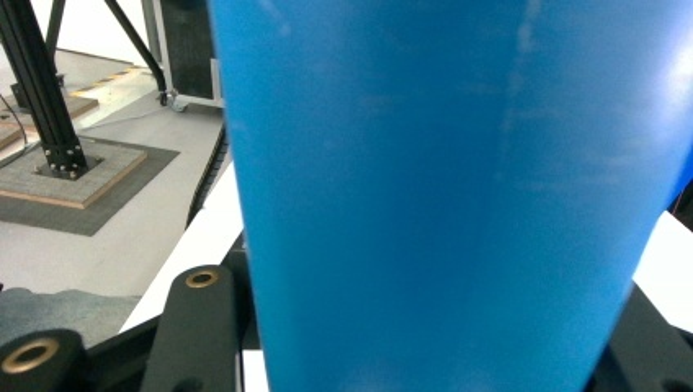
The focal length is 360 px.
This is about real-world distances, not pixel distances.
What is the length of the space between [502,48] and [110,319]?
0.429m

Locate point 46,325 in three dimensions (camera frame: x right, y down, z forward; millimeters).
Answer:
(-278, 121, 328)

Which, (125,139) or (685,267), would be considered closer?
(685,267)

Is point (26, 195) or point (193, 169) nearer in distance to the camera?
point (26, 195)

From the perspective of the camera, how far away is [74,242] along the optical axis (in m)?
1.223

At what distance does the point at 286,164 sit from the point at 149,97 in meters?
2.691

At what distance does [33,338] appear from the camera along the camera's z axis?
0.209 feet

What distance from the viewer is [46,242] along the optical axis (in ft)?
3.961

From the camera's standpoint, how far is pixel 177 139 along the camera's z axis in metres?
1.895

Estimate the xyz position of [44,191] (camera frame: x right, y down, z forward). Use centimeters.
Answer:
(-116.7, -1.3, 136.7)

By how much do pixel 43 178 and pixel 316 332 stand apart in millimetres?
1843

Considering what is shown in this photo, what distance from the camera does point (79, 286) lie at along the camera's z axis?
1.085 metres

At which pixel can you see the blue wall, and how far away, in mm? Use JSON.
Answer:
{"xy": [440, 178], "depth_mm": 45}

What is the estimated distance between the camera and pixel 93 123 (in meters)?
1.944

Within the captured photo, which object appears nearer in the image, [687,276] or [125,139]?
[687,276]

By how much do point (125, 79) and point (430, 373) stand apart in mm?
3088

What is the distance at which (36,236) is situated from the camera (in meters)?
1.224

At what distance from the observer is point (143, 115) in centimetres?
208.9
